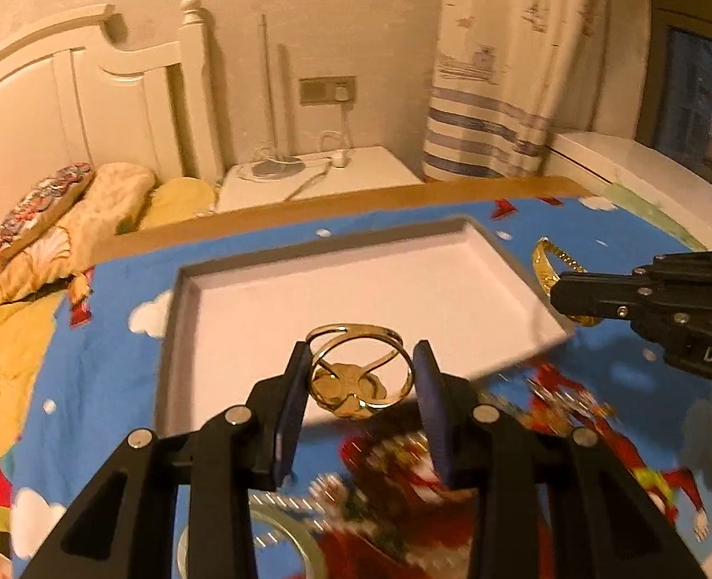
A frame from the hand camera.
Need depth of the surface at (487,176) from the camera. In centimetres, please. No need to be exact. Close to 80 cm.
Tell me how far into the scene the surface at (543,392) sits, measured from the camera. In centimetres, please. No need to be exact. I'd say 21 cm.
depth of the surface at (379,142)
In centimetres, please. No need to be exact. Approximately 105 cm.
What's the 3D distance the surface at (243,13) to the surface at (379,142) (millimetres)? Approximately 618 mm.
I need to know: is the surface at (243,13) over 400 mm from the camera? yep
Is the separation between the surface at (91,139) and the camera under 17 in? nope
